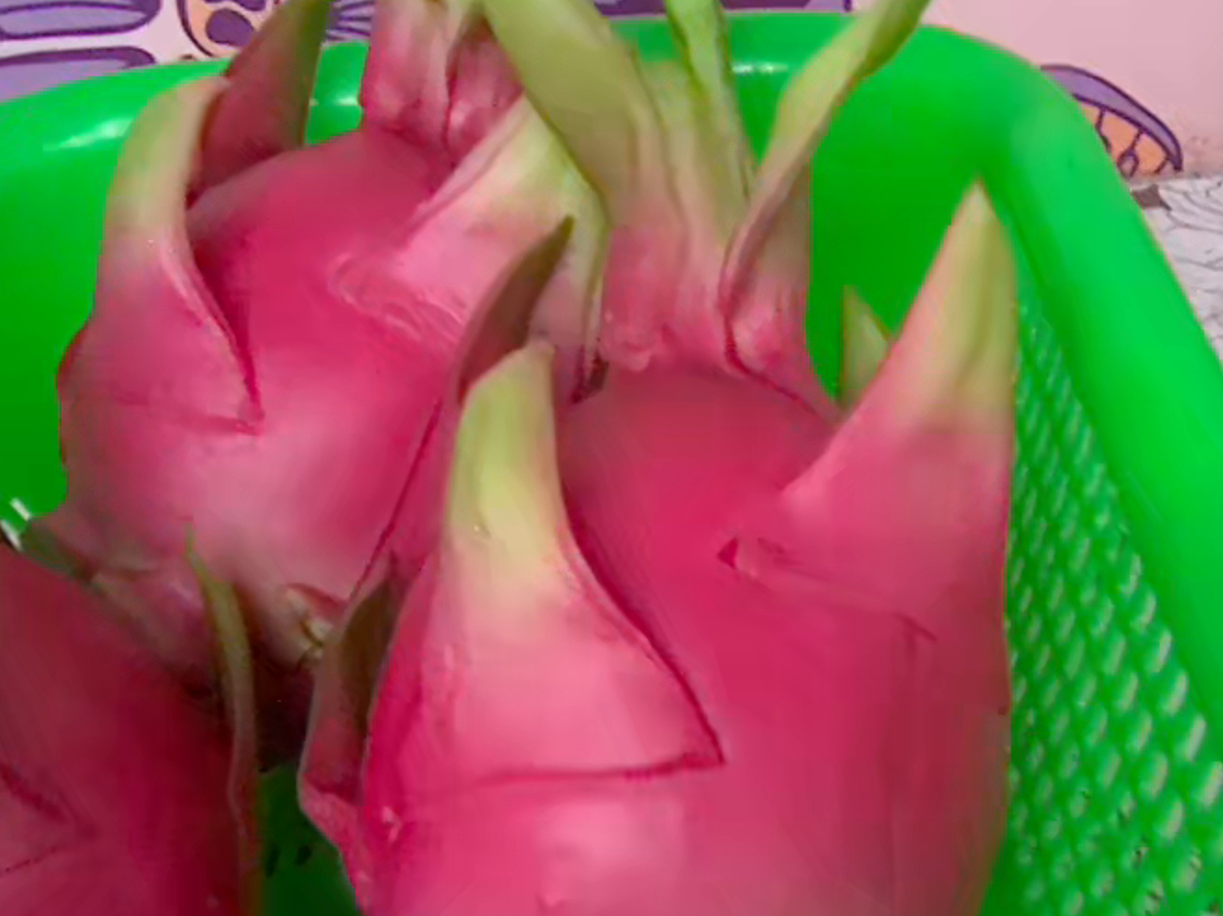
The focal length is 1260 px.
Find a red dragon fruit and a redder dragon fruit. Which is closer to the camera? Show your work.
Red dragon fruit: pixel (665, 786), depth ≈ 15.9 cm
Redder dragon fruit: pixel (317, 282), depth ≈ 22.1 cm
Depths: 15.9 < 22.1
Closer: red dragon fruit
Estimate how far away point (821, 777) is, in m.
0.164
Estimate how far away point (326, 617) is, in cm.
21.6
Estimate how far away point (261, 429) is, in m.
0.216
